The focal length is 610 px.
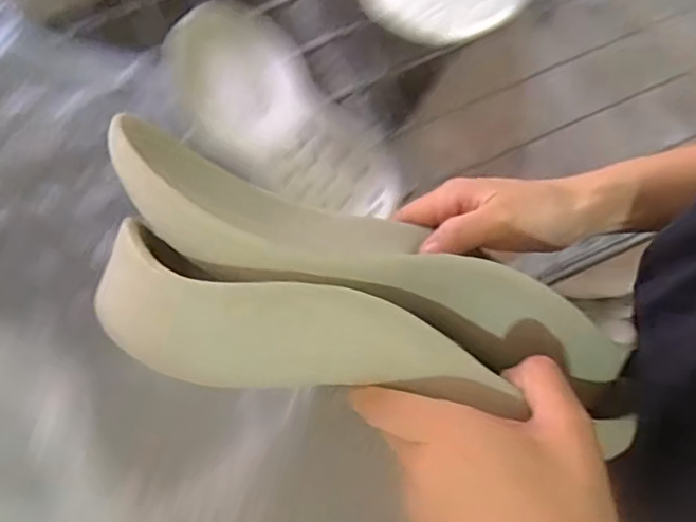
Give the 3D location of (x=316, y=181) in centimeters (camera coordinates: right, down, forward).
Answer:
(-3.0, -7.7, 58.9)

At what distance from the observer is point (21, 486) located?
0.24 m

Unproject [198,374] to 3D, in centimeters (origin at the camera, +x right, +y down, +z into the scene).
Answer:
(-6.4, 4.9, 26.3)

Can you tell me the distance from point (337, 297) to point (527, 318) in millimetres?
101

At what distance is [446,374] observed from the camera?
283 millimetres

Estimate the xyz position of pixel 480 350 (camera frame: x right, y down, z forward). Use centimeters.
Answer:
(6.7, 4.5, 30.8)

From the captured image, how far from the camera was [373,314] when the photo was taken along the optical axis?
0.907ft

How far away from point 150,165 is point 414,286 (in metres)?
0.13

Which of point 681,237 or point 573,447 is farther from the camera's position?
point 681,237

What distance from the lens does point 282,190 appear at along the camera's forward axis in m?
0.59

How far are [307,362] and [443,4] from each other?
54.7cm

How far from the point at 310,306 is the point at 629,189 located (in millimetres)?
218

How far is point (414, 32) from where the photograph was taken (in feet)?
2.22

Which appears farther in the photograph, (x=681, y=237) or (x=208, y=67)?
(x=208, y=67)

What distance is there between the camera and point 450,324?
306 millimetres

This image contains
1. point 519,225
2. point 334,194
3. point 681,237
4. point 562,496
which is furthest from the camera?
point 334,194

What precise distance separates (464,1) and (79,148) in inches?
17.61

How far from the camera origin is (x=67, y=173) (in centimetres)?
63.9

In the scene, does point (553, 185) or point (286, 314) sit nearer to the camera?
point (286, 314)

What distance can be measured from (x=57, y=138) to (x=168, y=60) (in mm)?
138

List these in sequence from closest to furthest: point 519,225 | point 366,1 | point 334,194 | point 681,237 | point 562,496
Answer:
point 562,496, point 681,237, point 519,225, point 334,194, point 366,1

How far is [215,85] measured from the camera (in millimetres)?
620

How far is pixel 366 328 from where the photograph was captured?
27.7 cm
